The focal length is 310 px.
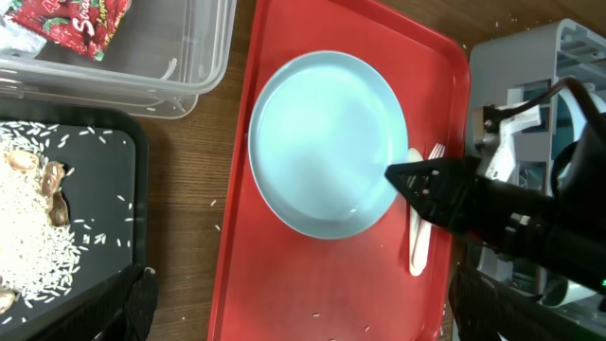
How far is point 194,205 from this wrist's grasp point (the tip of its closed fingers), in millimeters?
196

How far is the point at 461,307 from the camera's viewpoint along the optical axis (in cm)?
8.8

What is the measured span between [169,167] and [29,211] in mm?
96

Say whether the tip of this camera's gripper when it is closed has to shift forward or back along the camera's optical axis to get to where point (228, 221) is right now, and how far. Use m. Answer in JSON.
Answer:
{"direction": "forward", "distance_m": 0.181}

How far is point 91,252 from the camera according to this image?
0.756ft

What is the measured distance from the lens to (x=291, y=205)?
0.306 m

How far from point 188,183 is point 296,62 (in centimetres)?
14.8

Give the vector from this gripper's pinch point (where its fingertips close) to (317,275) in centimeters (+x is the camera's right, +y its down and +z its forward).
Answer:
(1.6, 7.5, 22.7)

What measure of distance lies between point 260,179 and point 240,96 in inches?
3.11

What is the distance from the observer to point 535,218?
0.746 feet

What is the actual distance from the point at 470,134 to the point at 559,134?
0.325 feet

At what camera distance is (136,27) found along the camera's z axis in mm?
241

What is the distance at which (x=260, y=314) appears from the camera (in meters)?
0.295

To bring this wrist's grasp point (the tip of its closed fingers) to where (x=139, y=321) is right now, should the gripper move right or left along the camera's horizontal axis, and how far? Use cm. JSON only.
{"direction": "left", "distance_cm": 4.6}

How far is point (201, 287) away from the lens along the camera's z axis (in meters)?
0.271

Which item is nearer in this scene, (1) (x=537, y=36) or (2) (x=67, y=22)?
(2) (x=67, y=22)

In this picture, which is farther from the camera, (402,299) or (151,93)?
(402,299)

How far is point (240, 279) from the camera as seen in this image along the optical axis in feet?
0.934

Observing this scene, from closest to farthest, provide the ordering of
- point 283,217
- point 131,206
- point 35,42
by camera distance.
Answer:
1. point 35,42
2. point 131,206
3. point 283,217

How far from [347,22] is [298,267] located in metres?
0.264

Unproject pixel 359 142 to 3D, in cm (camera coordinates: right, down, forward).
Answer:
(6.2, -3.2, 34.0)

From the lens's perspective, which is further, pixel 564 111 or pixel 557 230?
pixel 564 111

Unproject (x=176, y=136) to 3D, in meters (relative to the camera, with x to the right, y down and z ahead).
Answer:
(-0.107, -0.030, 0.259)

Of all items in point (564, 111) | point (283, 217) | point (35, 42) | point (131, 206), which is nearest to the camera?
point (35, 42)

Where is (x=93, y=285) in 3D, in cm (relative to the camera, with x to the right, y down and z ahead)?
(-16.0, 8.7, 23.2)

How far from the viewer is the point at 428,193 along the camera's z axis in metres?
0.281

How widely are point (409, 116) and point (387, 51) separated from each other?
0.080 m
